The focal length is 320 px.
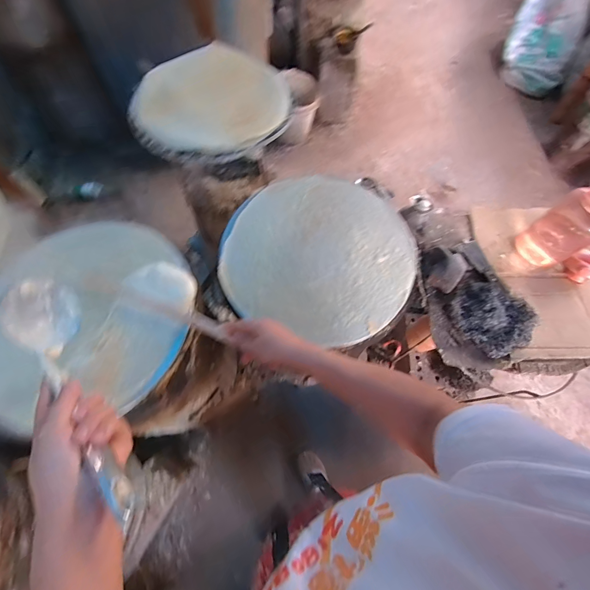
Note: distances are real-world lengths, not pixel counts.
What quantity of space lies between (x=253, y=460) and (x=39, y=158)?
1986mm

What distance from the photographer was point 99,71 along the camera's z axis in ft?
4.95

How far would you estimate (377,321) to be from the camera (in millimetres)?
579

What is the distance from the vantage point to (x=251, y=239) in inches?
24.61

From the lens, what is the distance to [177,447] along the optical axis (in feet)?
3.94

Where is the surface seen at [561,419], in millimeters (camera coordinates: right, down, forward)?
(1084, 509, 1321)

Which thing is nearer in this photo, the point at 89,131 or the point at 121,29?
the point at 121,29

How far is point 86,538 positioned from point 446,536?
26.5cm

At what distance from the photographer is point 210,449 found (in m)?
1.25

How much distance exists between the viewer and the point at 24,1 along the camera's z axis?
4.161ft

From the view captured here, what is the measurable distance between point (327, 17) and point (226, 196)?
1519 mm

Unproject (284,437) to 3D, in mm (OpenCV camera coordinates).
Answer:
(-41, 561, 1274)

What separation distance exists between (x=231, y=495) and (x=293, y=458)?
263 mm

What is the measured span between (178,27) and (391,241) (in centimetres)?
139.7

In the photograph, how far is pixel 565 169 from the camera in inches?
78.90

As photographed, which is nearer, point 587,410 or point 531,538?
point 531,538

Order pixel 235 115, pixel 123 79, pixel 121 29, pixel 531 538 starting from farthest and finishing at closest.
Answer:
pixel 123 79, pixel 121 29, pixel 235 115, pixel 531 538

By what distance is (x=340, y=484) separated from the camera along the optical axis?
120.0cm

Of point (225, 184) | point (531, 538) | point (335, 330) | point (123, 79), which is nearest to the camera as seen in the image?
point (531, 538)

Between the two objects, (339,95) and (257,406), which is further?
(339,95)

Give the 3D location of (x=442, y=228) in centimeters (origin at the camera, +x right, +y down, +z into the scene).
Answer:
(37.1, -16.8, 81.7)

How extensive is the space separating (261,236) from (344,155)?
4.590ft

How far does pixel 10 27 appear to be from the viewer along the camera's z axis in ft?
4.31
